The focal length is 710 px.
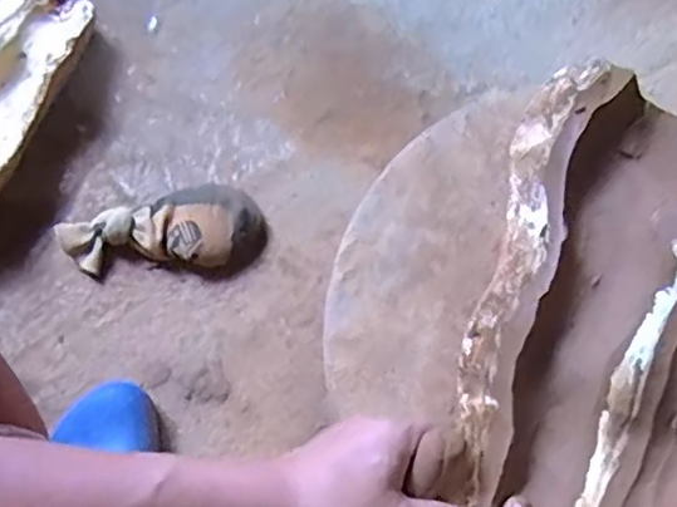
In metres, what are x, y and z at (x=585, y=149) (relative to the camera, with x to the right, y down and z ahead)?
(0.172, -0.072, 0.490)

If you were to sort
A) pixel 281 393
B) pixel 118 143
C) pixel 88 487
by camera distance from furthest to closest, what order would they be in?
1. pixel 118 143
2. pixel 281 393
3. pixel 88 487

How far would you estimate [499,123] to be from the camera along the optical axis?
0.550 m

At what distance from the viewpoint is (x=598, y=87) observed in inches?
19.41

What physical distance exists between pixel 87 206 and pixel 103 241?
0.211 ft

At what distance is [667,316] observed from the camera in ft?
1.474

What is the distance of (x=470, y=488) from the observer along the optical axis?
435 mm

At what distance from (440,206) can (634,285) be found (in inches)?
5.81

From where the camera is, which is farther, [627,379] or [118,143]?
[118,143]

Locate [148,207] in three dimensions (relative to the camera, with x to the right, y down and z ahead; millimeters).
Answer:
(-214, -52, 796)

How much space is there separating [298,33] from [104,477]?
0.675 metres

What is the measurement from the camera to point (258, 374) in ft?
2.540

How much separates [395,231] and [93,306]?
0.417m

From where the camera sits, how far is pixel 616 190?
50.7cm

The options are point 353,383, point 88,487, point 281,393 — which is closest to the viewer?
point 88,487

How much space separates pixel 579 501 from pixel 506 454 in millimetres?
53

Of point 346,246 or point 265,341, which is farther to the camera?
point 265,341

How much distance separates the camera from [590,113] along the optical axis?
1.600 feet

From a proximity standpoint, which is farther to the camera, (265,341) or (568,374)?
(265,341)

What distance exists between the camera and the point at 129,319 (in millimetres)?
780

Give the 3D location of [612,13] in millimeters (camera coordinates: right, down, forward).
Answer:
(357, -313, 920)

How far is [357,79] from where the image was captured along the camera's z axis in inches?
33.84

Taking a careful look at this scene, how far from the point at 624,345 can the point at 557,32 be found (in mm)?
591
